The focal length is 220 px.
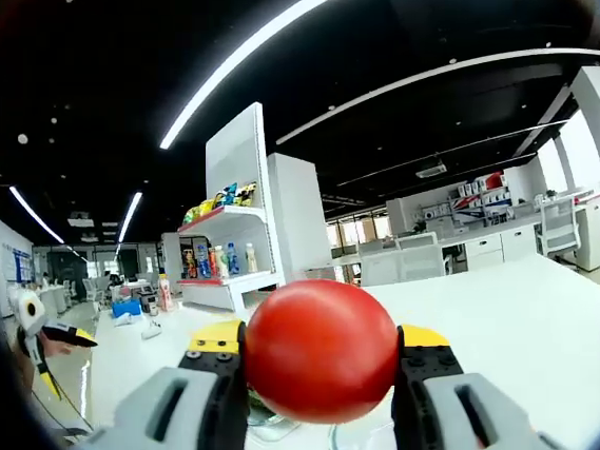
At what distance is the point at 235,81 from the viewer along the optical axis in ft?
6.695

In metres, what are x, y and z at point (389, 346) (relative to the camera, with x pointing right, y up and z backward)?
(0.033, -0.047, -0.071)

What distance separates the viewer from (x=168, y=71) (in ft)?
5.206

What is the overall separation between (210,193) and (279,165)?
1.703 m

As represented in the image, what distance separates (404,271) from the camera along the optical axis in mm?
999

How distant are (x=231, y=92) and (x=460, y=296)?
276.7 centimetres

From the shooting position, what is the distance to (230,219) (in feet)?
4.153

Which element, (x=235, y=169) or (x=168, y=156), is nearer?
(x=235, y=169)

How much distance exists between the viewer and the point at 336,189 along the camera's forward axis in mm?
5415

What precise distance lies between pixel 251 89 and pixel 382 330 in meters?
2.747

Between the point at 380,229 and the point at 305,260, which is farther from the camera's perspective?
the point at 380,229

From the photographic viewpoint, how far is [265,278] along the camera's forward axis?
1.199 meters

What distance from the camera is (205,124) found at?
8.685 feet

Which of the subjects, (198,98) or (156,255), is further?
(156,255)

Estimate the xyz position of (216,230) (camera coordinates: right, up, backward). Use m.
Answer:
(-0.578, -0.039, -1.465)

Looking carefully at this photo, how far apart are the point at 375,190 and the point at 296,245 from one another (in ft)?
11.450

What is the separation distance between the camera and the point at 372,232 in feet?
17.657

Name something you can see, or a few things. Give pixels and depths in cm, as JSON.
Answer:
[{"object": "red tomato", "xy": [322, 350], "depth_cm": 6.4}]
